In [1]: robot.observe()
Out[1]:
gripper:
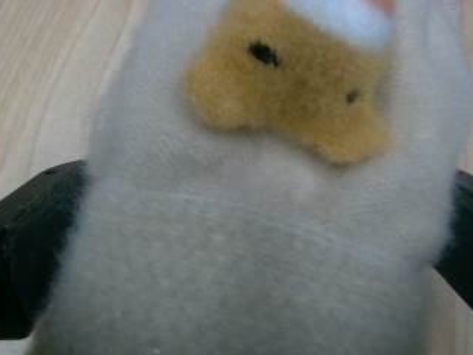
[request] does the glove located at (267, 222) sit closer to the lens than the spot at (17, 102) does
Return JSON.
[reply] {"estimate": true}
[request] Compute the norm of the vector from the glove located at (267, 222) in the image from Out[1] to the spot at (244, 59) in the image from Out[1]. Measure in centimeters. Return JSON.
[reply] {"estimate_cm": 3.0}
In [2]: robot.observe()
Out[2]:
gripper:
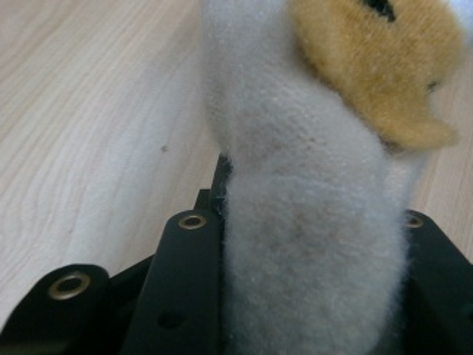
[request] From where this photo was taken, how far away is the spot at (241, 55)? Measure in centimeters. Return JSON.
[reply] {"estimate_cm": 7.4}
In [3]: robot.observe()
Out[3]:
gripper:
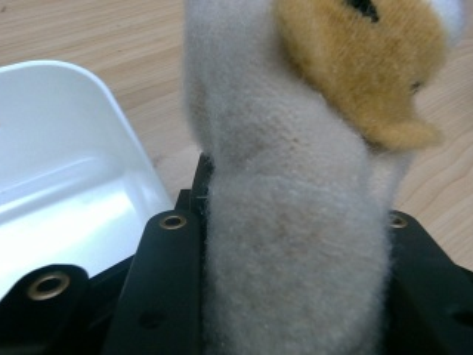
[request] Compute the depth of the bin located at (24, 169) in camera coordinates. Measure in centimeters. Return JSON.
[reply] {"estimate_cm": 22.9}
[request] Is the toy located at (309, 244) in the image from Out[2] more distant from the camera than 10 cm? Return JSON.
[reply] {"estimate": false}
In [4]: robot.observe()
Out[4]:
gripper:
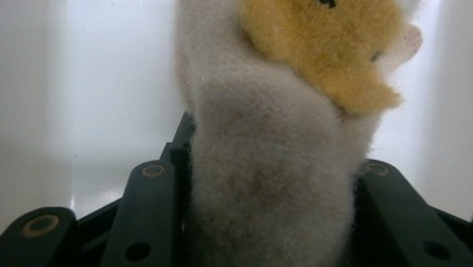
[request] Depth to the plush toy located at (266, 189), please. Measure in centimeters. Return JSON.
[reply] {"estimate_cm": 6.4}
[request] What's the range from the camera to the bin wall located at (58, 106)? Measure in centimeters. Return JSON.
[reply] {"estimate_cm": 11.1}
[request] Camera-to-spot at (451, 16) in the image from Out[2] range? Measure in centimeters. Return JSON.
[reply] {"estimate_cm": 6.9}
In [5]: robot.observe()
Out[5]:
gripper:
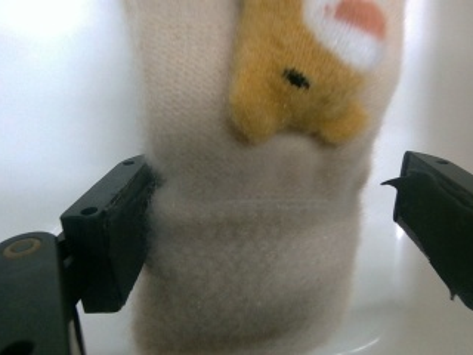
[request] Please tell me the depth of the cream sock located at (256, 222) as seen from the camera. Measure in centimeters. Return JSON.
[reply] {"estimate_cm": 7.9}
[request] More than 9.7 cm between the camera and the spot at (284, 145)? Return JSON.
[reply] {"estimate": false}
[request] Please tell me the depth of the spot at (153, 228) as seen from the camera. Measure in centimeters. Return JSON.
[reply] {"estimate_cm": 8.5}
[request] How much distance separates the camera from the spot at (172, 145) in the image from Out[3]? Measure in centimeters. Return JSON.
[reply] {"estimate_cm": 26.3}
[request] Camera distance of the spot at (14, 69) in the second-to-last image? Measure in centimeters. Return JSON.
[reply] {"estimate_cm": 10.5}
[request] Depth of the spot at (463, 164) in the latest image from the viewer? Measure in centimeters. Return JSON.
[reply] {"estimate_cm": 14.6}
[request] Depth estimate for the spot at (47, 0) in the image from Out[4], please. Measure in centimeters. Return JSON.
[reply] {"estimate_cm": 10.6}
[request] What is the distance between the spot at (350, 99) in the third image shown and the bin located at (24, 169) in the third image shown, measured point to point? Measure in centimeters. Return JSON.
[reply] {"estimate_cm": 23.7}
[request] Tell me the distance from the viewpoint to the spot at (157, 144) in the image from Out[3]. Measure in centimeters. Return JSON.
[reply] {"estimate_cm": 26.2}
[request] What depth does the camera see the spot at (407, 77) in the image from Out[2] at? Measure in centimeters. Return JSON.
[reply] {"estimate_cm": 6.8}
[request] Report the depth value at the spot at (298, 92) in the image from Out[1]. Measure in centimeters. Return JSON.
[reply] {"estimate_cm": 6.1}
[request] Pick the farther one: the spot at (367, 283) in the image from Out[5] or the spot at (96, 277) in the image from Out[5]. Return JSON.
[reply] {"estimate": "spot at (367, 283) in the image from Out[5]"}
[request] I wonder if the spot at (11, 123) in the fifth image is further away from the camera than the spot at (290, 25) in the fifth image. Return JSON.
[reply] {"estimate": true}
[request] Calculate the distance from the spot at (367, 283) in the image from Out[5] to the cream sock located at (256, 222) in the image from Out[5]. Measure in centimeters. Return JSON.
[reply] {"estimate_cm": 10.3}
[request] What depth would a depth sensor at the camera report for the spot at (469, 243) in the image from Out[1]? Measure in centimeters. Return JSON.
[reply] {"estimate_cm": 6.9}
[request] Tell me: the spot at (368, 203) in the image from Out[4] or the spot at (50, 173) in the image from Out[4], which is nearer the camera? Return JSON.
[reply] {"estimate": "spot at (368, 203) in the image from Out[4]"}
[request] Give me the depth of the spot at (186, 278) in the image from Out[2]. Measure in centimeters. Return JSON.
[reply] {"estimate_cm": 6.2}
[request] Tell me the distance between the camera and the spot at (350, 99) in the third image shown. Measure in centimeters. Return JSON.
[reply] {"estimate_cm": 6.9}
